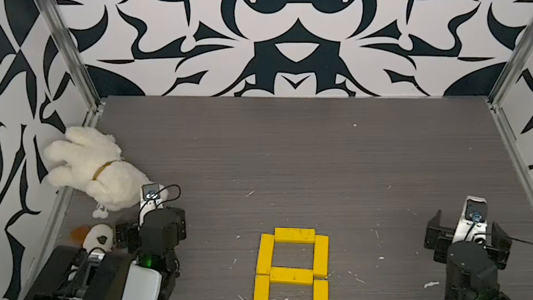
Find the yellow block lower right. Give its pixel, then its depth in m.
(320, 290), 0.877 m
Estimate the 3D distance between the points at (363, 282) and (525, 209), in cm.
45.9
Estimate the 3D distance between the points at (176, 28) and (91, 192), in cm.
45.7
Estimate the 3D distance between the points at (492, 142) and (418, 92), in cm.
24.6
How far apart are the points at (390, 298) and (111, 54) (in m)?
0.92
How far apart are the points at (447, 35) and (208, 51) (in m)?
0.63
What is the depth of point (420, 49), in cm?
114.7
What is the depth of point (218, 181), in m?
1.05
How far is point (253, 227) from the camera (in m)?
0.98
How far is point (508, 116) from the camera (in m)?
1.26
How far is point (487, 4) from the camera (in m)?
1.05
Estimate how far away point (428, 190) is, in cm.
105.0
